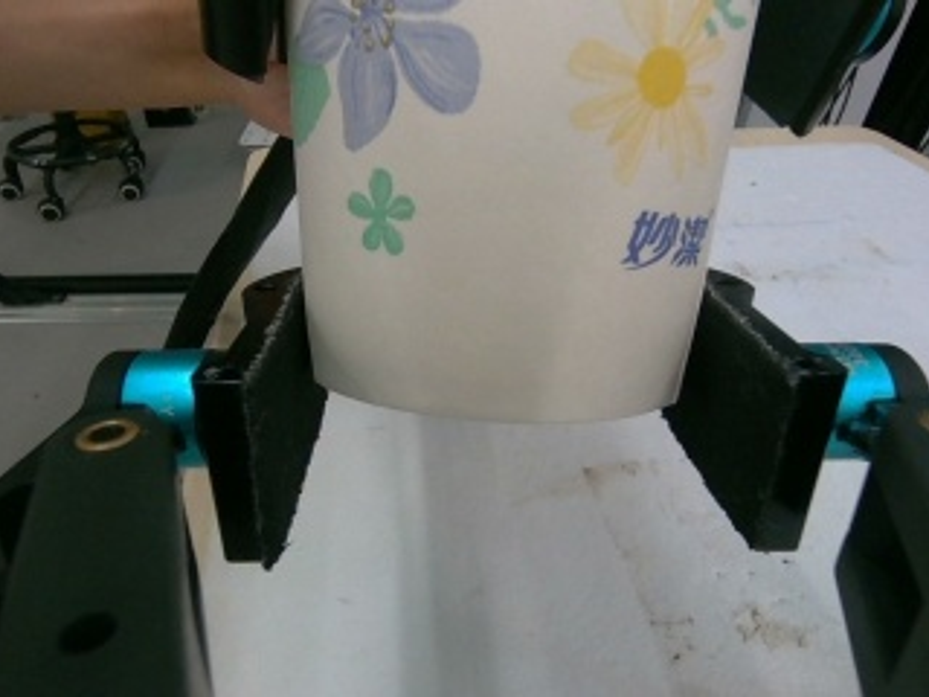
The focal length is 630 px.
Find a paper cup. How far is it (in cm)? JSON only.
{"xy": [515, 126], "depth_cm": 6.6}
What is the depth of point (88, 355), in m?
1.381
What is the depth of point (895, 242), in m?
0.392
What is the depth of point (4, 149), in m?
2.264
